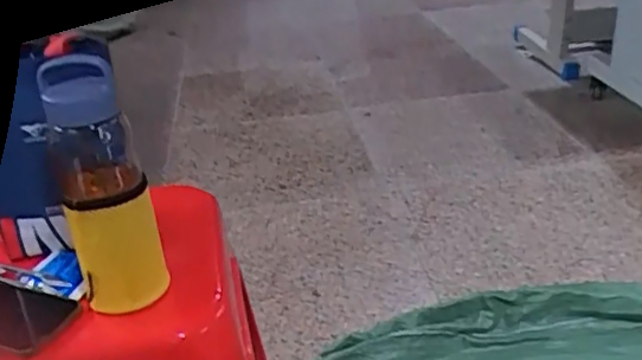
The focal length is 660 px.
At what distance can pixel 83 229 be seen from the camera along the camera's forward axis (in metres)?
0.56

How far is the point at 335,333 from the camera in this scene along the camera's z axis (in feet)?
4.06

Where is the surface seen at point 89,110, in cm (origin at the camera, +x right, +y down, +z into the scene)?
(-18.3, -5.5, 52.3)

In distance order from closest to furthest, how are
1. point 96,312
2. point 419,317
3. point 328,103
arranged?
point 96,312
point 419,317
point 328,103

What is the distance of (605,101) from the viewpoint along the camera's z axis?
2027mm

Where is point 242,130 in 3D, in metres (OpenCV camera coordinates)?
(-0.219, -0.137, 1.844)

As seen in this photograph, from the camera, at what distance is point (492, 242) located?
142.2 cm

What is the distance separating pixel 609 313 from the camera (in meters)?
1.18

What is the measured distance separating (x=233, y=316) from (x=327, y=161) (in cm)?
101.1

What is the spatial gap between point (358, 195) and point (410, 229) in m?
0.17

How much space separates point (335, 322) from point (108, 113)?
81.7 centimetres

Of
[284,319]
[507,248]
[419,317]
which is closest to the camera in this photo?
[419,317]

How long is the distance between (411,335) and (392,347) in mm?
38

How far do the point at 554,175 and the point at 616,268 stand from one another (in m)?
0.32

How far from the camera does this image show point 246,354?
26.05 inches

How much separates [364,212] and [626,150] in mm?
707

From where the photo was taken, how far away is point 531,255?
1377 millimetres

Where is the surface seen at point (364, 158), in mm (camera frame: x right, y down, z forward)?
(110, -56, 1687)

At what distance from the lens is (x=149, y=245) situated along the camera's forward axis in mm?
575

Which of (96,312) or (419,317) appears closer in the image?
(96,312)

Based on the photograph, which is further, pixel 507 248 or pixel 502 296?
pixel 507 248

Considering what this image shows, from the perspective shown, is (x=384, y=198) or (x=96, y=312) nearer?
(x=96, y=312)

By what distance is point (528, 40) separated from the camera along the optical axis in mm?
2019
